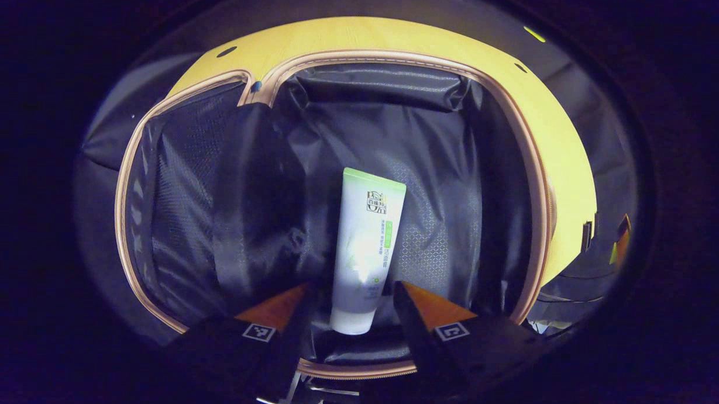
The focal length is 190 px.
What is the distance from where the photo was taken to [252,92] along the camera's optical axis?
0.11 metres

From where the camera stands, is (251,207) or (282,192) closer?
(251,207)

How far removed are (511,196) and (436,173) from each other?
0.08 meters

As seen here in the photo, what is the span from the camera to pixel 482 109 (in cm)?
13.9

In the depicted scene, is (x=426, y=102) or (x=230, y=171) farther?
(x=426, y=102)

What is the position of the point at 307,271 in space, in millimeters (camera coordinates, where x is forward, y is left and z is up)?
(153, 47, -71)

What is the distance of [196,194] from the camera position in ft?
0.40

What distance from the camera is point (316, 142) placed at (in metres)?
0.17

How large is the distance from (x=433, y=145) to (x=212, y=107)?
9.23 inches

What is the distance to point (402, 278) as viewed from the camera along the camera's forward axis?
159 mm

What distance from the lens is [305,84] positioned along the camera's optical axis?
138 mm

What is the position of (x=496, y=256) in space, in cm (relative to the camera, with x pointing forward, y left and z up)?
(14.1, -13.6, -6.1)

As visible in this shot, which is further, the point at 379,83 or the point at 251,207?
the point at 379,83

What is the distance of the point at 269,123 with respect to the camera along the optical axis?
120 mm

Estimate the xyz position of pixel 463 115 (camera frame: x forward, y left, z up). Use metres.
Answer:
(0.165, -0.117, 0.110)

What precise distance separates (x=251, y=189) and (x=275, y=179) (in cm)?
2.7

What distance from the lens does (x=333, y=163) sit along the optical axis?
0.17 meters

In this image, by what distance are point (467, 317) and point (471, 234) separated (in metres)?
0.11

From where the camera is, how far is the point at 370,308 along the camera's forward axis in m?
0.12

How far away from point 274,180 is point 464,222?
6.98 inches

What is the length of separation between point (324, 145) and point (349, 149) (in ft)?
0.08
